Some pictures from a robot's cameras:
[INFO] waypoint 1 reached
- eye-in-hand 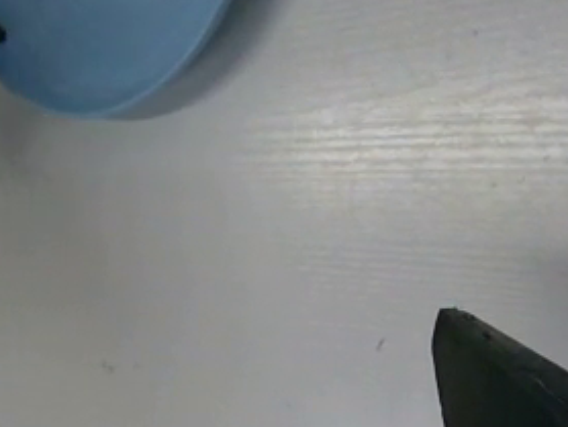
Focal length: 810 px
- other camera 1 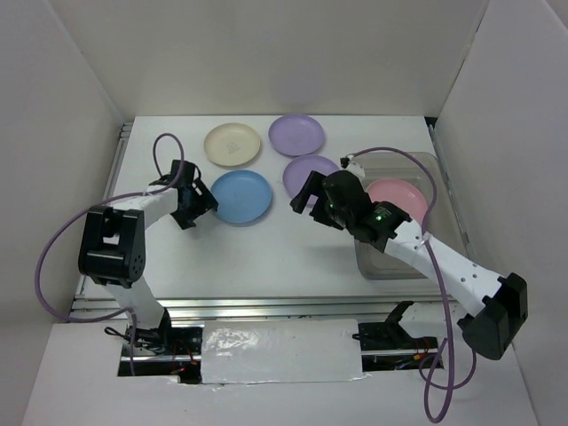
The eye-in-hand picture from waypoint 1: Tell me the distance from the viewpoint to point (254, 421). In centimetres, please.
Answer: Roughly 38.9 cm.
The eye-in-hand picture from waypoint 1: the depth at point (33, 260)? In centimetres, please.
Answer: Roughly 45.7 cm.
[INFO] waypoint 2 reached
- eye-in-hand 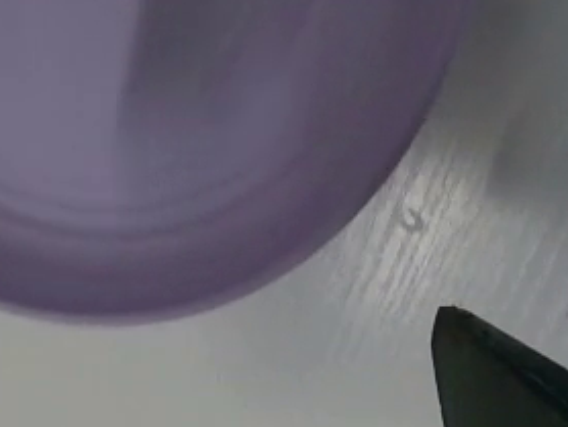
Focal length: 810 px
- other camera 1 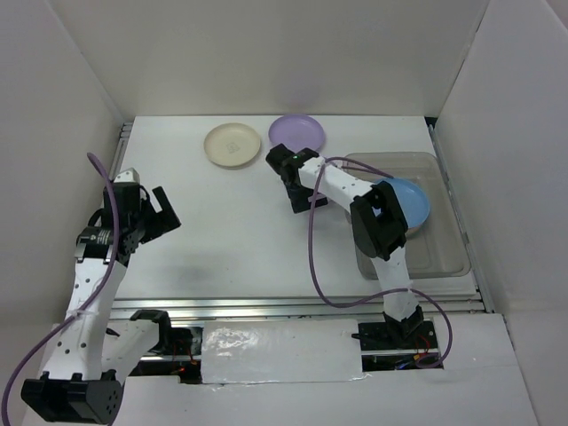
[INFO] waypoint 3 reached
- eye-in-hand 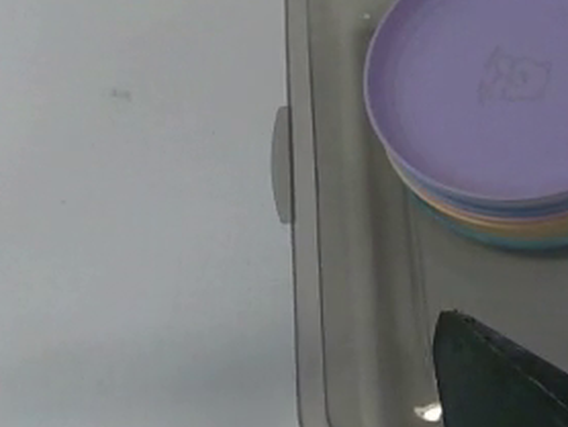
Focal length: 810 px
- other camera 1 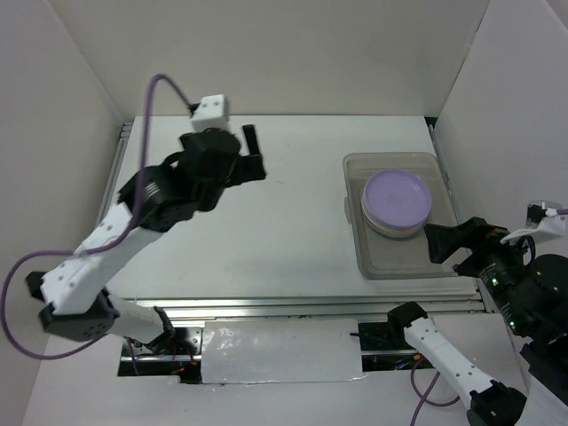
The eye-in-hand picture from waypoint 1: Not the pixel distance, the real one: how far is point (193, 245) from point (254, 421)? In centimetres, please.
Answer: Roughly 9.1 cm.
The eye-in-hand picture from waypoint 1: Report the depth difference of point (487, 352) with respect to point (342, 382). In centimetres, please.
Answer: Roughly -24.2 cm.
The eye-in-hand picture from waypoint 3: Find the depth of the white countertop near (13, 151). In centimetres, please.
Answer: Roughly 75.7 cm.
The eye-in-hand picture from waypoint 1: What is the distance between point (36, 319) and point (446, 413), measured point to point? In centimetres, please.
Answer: Roughly 36.3 cm.
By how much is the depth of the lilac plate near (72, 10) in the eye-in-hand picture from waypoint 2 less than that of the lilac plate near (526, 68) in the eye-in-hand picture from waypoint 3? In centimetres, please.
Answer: 35.0 cm.
